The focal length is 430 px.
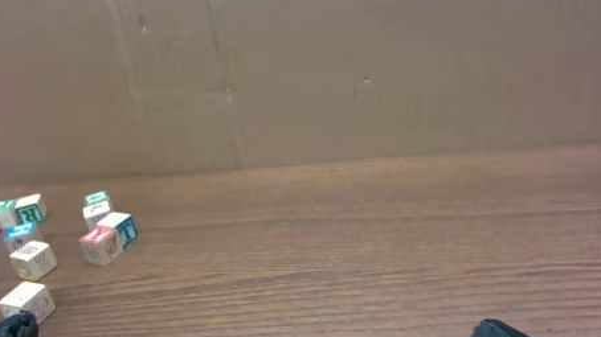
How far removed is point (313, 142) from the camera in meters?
0.624

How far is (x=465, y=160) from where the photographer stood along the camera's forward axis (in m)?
0.586

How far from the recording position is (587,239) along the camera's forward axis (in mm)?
403

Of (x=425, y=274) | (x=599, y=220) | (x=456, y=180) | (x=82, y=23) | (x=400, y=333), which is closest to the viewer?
(x=400, y=333)

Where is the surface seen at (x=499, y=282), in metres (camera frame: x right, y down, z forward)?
(0.164, 0.094, 0.365)

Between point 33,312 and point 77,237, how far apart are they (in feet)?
0.520

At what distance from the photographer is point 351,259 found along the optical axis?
0.414 meters

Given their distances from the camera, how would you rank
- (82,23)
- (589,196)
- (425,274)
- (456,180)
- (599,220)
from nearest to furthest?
(425,274), (599,220), (589,196), (456,180), (82,23)

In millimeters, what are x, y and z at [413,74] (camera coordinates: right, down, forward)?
(146, -121, 574)

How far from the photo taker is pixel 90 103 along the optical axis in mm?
636

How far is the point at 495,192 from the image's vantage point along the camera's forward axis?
19.67 inches

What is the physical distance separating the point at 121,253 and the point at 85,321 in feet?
0.355

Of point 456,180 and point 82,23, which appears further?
point 82,23

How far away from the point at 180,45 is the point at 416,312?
0.450 m

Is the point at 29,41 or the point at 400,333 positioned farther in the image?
the point at 29,41

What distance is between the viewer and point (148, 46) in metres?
0.587

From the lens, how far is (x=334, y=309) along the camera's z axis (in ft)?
1.160

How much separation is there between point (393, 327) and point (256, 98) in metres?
0.376

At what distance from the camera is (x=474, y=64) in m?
0.563

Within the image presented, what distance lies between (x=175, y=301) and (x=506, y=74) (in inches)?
18.92

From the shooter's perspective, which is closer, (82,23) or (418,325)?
(418,325)

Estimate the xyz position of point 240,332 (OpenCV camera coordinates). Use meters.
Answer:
(-0.049, 0.133, 0.340)

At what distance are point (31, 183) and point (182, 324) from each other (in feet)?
1.747
